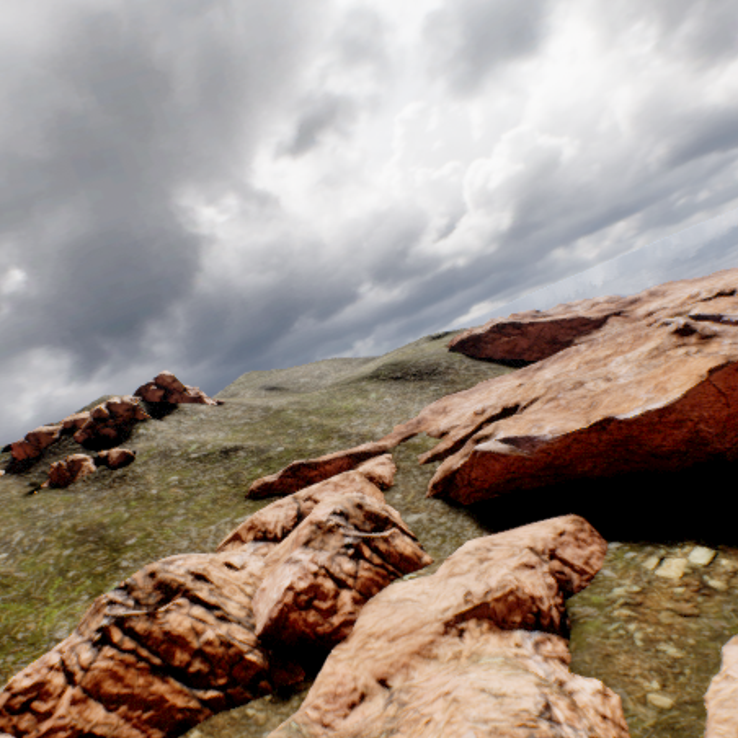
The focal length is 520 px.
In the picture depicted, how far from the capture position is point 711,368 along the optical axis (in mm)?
44771

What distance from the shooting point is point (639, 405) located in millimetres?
46267

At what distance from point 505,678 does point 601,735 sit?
4.43 meters

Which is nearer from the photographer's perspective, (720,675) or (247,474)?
(720,675)

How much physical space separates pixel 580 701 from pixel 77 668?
29609 millimetres

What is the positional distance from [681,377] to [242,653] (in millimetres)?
41840

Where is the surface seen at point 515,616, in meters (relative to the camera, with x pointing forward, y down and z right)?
(31.26, 15.25, 8.82)

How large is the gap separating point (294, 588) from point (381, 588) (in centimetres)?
663

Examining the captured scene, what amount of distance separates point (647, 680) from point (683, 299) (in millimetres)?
70231

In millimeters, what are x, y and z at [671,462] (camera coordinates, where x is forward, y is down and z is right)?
(46415, 8469, 25959)

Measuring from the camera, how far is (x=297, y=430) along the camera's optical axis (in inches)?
3025

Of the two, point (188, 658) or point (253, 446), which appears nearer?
point (188, 658)

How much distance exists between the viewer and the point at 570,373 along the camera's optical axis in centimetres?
7031

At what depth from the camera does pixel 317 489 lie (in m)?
53.8

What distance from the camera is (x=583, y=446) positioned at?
46656mm

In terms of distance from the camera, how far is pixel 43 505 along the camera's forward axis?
64.1 meters

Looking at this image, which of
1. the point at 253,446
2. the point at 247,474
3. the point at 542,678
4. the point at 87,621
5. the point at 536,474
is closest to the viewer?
the point at 542,678

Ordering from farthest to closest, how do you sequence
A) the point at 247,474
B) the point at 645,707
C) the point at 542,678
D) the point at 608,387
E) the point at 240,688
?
the point at 247,474, the point at 608,387, the point at 240,688, the point at 645,707, the point at 542,678

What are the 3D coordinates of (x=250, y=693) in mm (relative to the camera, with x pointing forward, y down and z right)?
(31074, 20738, -7553)

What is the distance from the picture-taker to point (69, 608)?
141 ft

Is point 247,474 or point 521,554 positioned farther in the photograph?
point 247,474

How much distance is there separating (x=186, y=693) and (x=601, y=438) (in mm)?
37779

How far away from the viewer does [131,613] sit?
33073 mm
